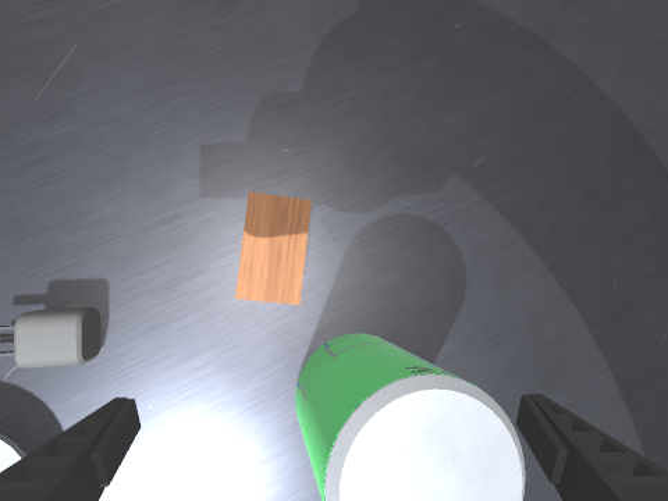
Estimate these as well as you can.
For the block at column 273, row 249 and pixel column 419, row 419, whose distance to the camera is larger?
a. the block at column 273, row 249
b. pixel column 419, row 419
a. the block at column 273, row 249
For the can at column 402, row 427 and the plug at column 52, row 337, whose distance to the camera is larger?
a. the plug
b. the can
a. the plug
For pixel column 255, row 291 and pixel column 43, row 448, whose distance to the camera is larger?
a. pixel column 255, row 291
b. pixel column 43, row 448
a. pixel column 255, row 291
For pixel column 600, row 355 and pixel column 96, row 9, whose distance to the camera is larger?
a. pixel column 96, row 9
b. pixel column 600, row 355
b. pixel column 600, row 355
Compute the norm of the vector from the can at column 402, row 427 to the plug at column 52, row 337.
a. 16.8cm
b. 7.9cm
a. 16.8cm
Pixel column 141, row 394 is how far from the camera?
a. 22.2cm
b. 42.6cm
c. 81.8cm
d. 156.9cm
a. 22.2cm
